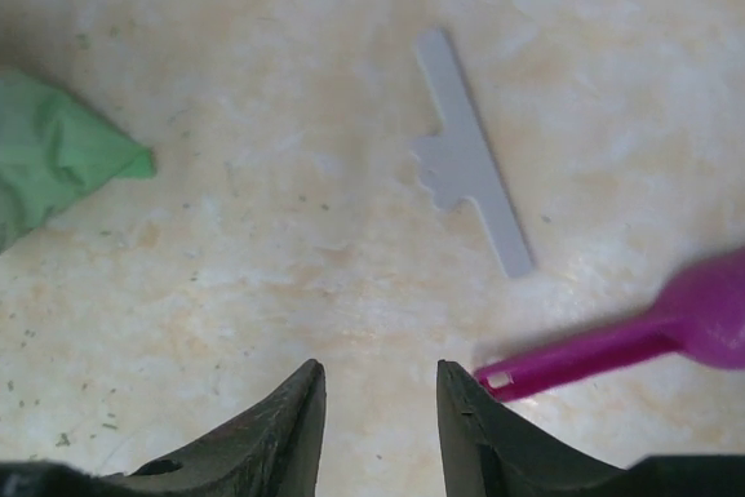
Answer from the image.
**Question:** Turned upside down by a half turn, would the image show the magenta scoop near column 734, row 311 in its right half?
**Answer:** No.

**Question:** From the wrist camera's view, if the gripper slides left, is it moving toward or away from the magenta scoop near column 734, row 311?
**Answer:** Away from.

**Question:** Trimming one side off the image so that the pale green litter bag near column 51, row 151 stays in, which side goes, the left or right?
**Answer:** Right.

